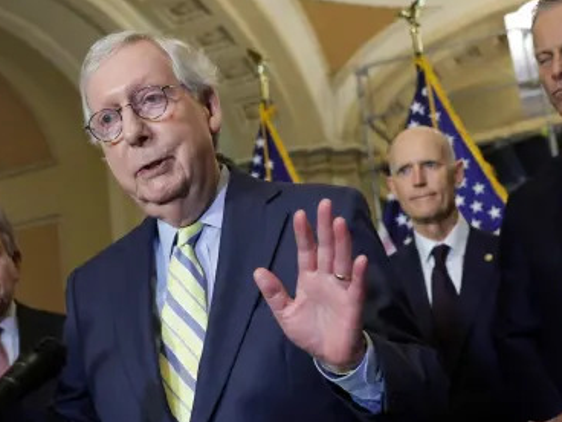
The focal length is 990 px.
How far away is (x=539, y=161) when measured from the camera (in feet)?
34.7

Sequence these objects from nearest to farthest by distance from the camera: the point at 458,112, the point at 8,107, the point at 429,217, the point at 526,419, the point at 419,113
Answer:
the point at 526,419 < the point at 429,217 < the point at 419,113 < the point at 8,107 < the point at 458,112

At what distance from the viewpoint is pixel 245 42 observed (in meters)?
8.34

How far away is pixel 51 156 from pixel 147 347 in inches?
297

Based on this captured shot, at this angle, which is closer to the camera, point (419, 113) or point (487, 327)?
point (487, 327)

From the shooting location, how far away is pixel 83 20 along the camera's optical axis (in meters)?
7.50

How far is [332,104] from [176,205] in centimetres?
775

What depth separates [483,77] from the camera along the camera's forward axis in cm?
1043

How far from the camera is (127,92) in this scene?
159cm

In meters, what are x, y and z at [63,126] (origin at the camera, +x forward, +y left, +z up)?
(8.63, 1.87, 0.73)

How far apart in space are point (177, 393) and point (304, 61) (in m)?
7.59

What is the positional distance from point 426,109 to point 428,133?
2990 mm

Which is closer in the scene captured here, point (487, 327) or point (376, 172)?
point (487, 327)

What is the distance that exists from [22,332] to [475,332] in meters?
1.21

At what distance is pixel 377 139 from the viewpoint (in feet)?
33.2

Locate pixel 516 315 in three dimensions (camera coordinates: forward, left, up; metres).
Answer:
(2.23, -0.54, -0.24)

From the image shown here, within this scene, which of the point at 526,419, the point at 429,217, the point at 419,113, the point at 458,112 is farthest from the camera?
the point at 458,112

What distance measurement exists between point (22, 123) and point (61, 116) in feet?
1.28

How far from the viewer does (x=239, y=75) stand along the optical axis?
8.61 metres

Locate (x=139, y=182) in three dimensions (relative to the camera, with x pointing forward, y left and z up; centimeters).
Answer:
(156, 22, 4)

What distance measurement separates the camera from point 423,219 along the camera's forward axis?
301 cm

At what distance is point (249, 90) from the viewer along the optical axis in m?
8.63

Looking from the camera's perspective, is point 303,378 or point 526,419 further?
point 526,419
